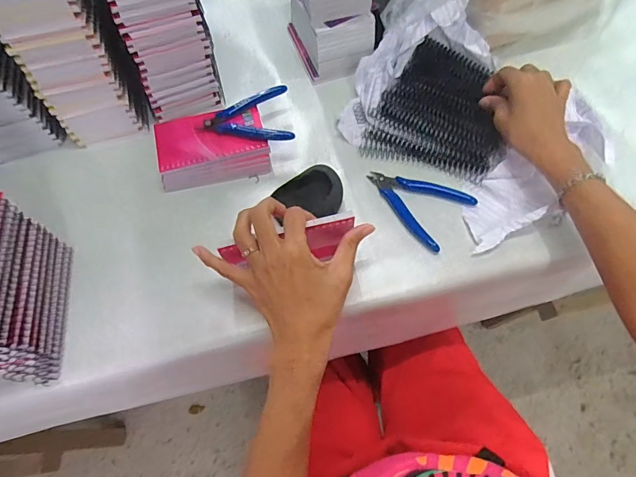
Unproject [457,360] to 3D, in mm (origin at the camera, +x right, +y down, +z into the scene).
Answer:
(196, 172, 579)

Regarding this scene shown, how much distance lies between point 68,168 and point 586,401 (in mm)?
1268

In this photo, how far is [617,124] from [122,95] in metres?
0.61

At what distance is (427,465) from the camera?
0.38 m

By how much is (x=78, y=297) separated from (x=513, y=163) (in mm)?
503

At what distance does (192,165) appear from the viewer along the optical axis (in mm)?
468

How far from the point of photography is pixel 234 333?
0.41 metres

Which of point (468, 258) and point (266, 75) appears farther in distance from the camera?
point (266, 75)

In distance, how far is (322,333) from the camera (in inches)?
13.47

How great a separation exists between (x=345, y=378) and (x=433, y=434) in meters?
0.15

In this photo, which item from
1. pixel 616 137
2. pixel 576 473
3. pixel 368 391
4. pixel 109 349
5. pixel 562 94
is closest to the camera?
pixel 109 349

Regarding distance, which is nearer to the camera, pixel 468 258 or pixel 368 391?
pixel 468 258

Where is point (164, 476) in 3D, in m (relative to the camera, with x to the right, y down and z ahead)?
(-0.387, 0.600, 1.014)

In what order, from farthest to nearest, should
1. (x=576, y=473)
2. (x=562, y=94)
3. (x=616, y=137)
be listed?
1. (x=576, y=473)
2. (x=616, y=137)
3. (x=562, y=94)

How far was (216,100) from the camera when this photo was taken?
0.55m

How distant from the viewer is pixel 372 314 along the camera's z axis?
0.43 meters

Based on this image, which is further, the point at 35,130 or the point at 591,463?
the point at 591,463

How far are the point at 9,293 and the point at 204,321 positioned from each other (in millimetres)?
169

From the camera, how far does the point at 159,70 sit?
0.48m

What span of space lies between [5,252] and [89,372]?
0.14 metres

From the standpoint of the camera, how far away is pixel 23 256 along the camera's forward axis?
0.37 meters

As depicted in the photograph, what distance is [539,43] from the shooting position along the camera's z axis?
1.929 feet

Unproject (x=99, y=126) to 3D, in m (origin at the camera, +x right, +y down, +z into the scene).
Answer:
(-0.274, -0.140, 0.503)
